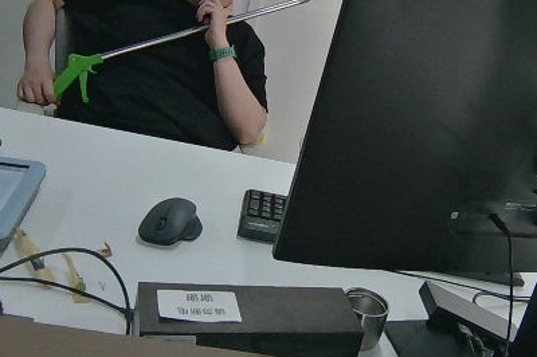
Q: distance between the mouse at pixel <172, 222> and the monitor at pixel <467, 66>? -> 0.468 m.
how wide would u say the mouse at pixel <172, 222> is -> 0.078 m.
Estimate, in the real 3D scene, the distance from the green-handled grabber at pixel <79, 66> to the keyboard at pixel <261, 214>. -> 0.797 m.
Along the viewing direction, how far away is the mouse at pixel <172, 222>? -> 0.835 m.
